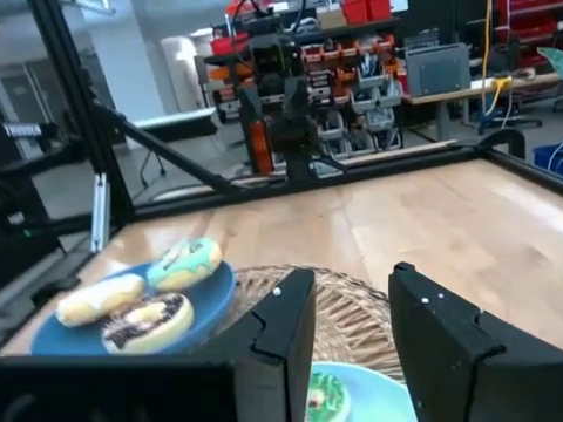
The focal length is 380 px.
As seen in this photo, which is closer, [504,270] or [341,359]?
[341,359]

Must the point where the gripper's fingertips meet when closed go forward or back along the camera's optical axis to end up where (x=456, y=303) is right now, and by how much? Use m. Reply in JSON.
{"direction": "back", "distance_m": 0.032}

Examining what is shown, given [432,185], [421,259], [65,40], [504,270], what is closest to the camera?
[504,270]

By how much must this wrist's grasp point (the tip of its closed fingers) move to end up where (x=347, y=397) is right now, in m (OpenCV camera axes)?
(0.022, 0.102, 0.135)

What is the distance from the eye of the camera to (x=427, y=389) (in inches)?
2.96

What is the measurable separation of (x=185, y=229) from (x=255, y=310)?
0.575m

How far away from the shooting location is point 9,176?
792 millimetres

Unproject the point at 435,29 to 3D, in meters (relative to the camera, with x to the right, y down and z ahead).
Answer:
(0.901, -1.057, 2.139)

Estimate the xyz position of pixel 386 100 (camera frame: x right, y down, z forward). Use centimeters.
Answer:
(63.3, -66.4, 223.4)

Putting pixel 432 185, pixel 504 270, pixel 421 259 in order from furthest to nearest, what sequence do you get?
pixel 432 185
pixel 421 259
pixel 504 270

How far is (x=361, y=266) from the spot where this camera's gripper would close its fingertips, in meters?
0.298

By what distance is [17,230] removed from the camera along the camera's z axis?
802mm

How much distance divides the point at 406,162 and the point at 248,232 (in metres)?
0.289

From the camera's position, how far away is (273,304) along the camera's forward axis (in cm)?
7.8

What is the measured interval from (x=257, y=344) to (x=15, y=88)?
4039 mm

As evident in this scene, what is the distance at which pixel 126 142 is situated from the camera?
2.589 feet

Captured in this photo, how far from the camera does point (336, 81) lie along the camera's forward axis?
2.210 meters

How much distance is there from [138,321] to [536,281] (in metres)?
0.352

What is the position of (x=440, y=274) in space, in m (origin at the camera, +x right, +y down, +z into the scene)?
(0.154, 0.062, 0.353)

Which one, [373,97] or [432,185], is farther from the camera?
[373,97]

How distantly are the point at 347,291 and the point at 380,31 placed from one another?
2.135 metres

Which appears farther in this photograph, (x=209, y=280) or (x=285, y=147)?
(x=285, y=147)

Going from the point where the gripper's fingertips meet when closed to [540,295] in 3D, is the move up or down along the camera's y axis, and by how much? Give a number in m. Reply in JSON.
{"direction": "down", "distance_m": 0.051}

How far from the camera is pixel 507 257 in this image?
34.9 centimetres

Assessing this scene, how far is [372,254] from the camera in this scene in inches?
16.31

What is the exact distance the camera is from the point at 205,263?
15.81 inches

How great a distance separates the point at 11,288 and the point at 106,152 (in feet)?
8.087
